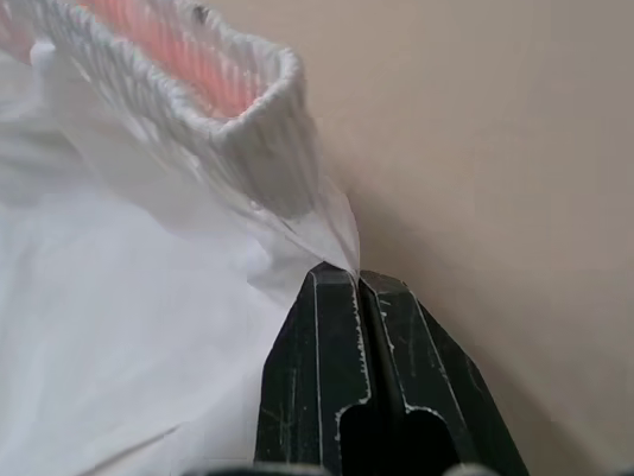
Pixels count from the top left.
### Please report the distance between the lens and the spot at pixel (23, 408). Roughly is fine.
16 centimetres.

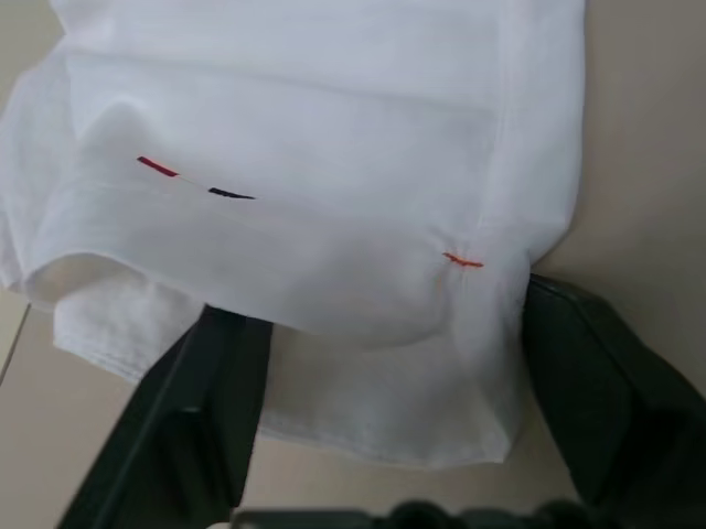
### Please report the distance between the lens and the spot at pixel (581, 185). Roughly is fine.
9 centimetres.

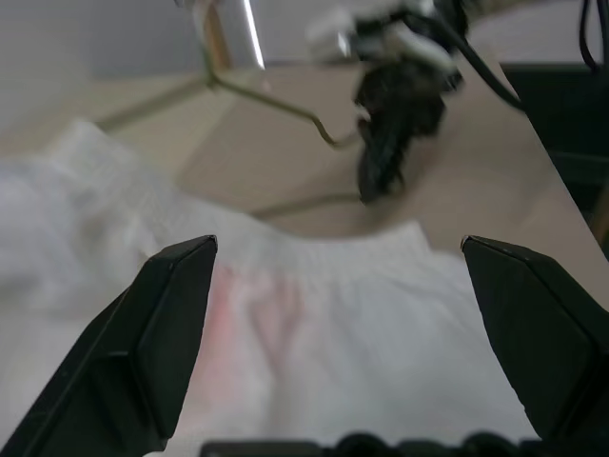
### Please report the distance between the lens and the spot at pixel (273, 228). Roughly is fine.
35 centimetres.

